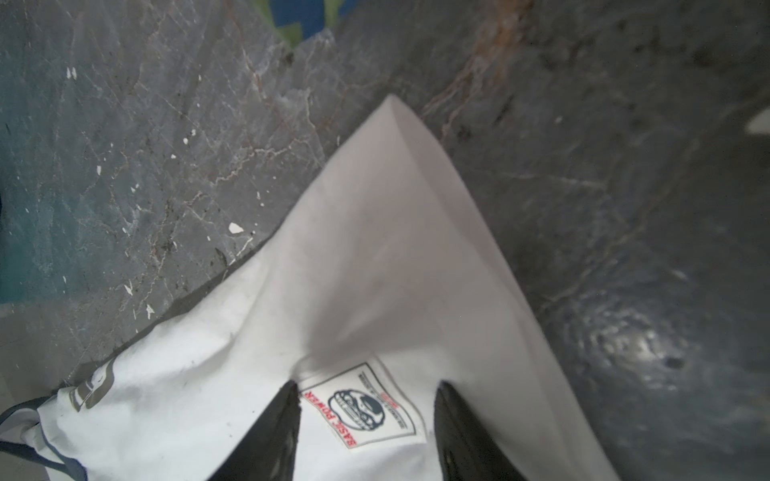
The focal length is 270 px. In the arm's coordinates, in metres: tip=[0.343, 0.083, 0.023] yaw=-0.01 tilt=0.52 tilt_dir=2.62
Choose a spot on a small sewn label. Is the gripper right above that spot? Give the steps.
Small sewn label: at (359, 401)
Going straight down, the gripper lands at: (375, 380)
Gap right in the picture: about -0.007 m
Gap up in the picture: about -0.011 m
Picture right, in the arm's axes = (cos(yaw), sin(yaw)) = (cos(-0.01), sin(-0.01)) = (1.000, -0.010)
Picture up, in the arm's axes = (-sin(yaw), cos(yaw)) = (0.010, 1.000)
Move = gap right * picture right + gap up * picture up = -0.007 * (1.000, -0.010) + (-0.011) * (0.010, 1.000) = (-0.007, -0.011) m
Goal = tip + move = (0.343, 0.083) + (-0.007, -0.011) = (0.336, 0.072) m
Length of the move = sqrt((-0.007)^2 + (-0.011)^2) = 0.013 m
Lined up (within 0.02 m)? 0.013 < 0.02, so yes
